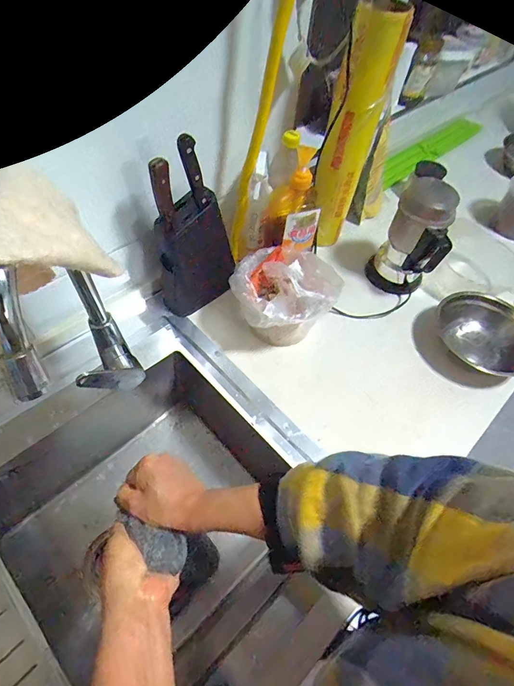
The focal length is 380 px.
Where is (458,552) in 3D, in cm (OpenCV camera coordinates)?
(12.4, 12.9, 23.5)

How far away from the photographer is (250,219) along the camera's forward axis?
71.3 cm

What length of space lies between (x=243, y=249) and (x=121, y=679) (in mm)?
644

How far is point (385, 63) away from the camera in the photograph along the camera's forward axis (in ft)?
1.849

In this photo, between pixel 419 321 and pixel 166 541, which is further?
pixel 419 321

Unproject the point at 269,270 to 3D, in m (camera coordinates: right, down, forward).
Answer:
(0.022, -0.126, 0.660)

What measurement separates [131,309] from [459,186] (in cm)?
125.2

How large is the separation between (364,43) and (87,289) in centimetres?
54.6

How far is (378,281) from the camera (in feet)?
2.780

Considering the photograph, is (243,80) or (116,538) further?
(243,80)

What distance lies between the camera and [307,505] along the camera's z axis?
33.8 centimetres

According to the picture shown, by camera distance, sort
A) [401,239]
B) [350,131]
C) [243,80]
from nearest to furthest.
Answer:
[243,80] < [350,131] < [401,239]

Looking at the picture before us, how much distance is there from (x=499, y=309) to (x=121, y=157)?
2.349ft

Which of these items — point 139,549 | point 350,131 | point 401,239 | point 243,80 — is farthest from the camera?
point 401,239

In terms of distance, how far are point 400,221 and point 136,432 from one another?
2.200ft

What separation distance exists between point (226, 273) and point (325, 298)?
177 millimetres

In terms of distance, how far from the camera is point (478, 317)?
751 mm

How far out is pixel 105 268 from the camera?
33.5 centimetres

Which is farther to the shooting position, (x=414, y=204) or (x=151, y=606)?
(x=414, y=204)

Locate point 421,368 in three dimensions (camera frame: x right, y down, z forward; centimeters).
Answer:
(31.9, 5.0, 74.3)

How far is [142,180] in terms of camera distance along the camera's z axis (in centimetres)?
58.7

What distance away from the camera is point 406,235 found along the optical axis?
2.429 feet

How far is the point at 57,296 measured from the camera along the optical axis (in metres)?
0.606
